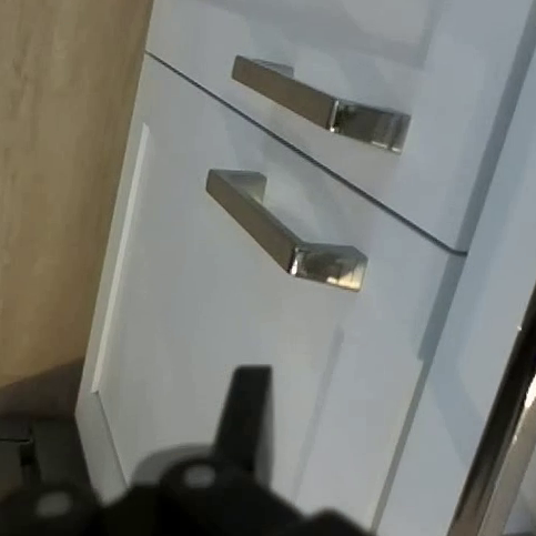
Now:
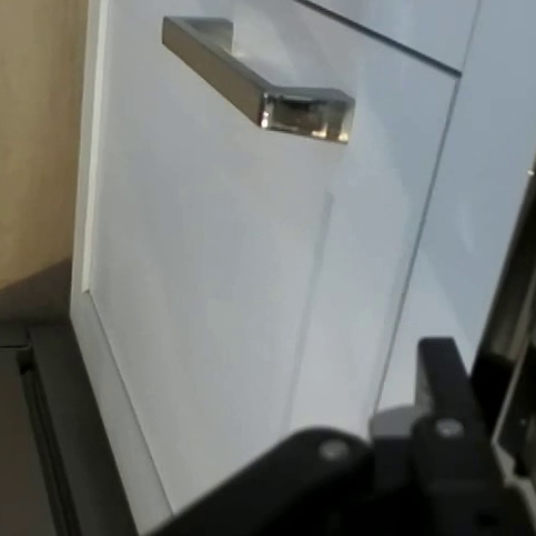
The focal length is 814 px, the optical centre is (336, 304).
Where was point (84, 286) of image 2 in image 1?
[94, 388]
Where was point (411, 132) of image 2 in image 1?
[414, 292]
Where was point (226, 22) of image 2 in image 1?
[260, 176]
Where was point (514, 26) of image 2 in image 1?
[498, 225]
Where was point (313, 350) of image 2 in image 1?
[317, 464]
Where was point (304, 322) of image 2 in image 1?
[311, 439]
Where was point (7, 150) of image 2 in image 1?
[35, 256]
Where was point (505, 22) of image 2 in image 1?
[491, 221]
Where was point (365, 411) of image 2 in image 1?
hidden
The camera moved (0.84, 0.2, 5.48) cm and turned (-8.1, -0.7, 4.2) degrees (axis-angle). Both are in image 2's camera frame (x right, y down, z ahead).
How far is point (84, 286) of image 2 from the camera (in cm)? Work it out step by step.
In image 1: (94, 388)
Lens distortion: small
Corrected for the turn = (94, 388) rotated by (8.1, 0.7, -4.2) degrees = (109, 290)
Shift in x = 109 − 84 = 25 px
Pixels from centre = 109 − 336 = -227 px
Depth = (focal length × move right − pixels from centre × move ahead) ÷ shift = (814 × 0.84 − (-227) × 5.48) ÷ 25 = (683.76 − (-1243.96)) ÷ 25 = 1927.72 ÷ 25 = 77.1 cm
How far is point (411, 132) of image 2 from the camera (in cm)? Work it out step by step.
In image 1: (414, 292)
Lens distortion: small
Corrected for the turn = (414, 292) rotated by (8.1, 0.7, -4.2) degrees = (420, 170)
Shift in y = 170 − 132 = 38 px
Pixels from centre = 170 − 304 = -134 px
Depth = (focal length × move down − pixels from centre × move ahead) ÷ shift = (814 × 0.2 − (-134) × 5.48) ÷ 38 = (162.8 − (-734.32)) ÷ 38 = 897.12 ÷ 38 = 23.6 cm
